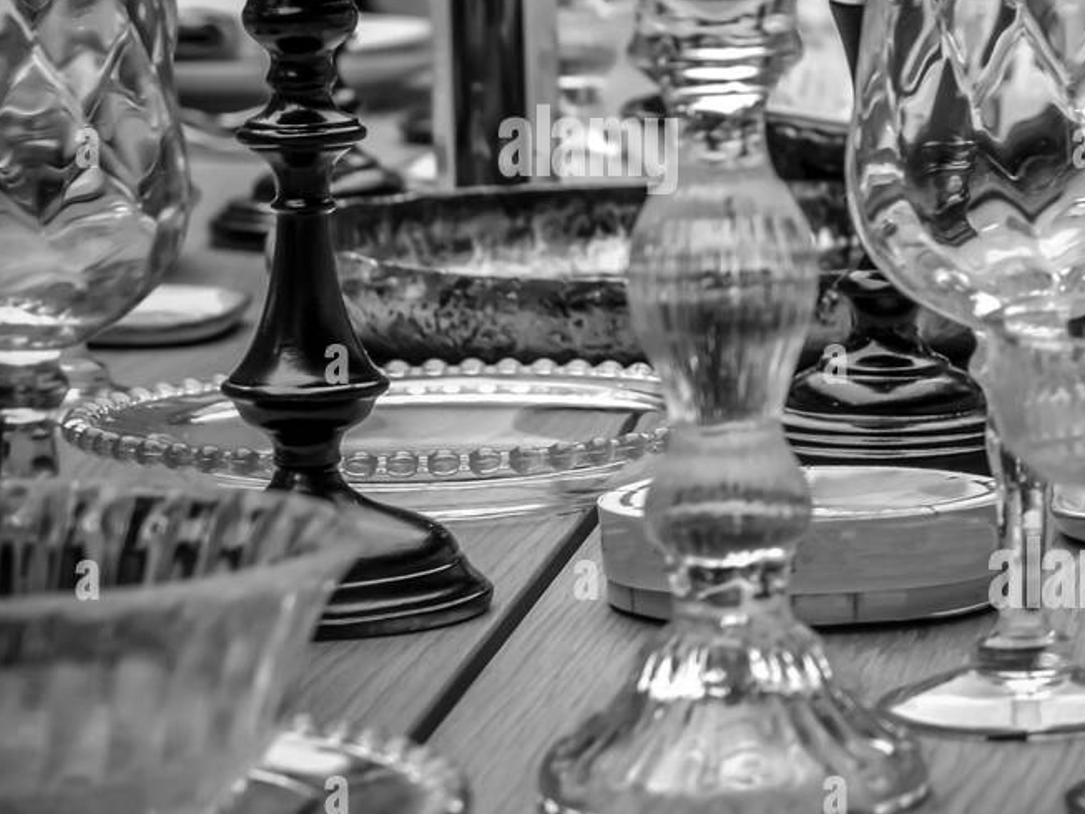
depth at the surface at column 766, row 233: 1.2 meters
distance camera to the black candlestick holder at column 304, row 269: 1.4 meters
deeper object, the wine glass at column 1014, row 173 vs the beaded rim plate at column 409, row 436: The beaded rim plate
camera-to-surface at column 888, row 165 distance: 1.3 meters
